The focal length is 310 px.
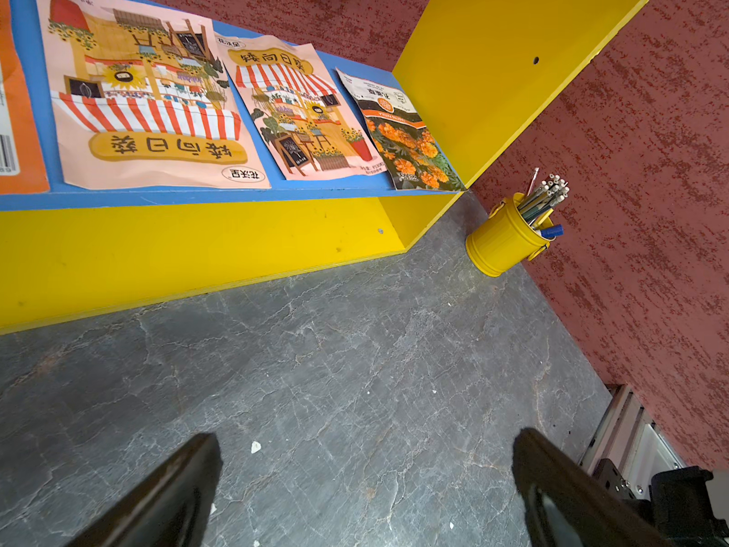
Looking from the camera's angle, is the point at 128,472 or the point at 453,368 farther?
the point at 453,368

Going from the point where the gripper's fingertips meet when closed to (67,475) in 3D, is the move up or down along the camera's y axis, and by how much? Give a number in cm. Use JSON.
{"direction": "down", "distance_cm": 7.8}

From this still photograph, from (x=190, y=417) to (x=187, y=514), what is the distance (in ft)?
0.679

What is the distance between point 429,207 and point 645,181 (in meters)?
0.415

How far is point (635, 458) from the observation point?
51.2cm

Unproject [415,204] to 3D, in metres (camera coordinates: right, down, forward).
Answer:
(0.074, -0.093, 0.443)

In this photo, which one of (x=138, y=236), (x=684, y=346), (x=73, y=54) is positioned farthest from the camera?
(x=684, y=346)

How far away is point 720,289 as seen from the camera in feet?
1.611

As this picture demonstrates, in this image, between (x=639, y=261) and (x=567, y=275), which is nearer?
(x=639, y=261)

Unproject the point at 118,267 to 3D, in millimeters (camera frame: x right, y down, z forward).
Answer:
(-221, -5, 277)

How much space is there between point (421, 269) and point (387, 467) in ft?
0.881

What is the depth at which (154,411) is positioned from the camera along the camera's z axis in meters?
0.248

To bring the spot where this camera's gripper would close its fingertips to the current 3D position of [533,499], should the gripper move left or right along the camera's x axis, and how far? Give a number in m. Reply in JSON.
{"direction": "right", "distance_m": 0.046}

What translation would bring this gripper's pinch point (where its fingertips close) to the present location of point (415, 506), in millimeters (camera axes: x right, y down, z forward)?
(51, 169, 215)

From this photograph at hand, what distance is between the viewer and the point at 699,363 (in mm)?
527

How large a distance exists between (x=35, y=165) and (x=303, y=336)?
0.782 ft

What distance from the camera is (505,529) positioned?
34.5 centimetres

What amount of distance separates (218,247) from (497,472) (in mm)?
410

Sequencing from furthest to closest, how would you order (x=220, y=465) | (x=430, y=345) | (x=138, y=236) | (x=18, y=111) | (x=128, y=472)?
(x=430, y=345), (x=138, y=236), (x=128, y=472), (x=18, y=111), (x=220, y=465)

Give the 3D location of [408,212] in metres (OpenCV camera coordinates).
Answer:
(0.065, -0.085, 0.456)

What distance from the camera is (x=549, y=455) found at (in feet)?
0.260

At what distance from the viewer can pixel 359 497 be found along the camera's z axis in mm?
289

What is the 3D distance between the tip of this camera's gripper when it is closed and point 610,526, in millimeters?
60

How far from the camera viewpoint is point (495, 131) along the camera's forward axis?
342mm

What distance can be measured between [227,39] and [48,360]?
0.971ft

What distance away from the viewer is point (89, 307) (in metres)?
0.254

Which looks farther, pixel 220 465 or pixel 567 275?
pixel 567 275
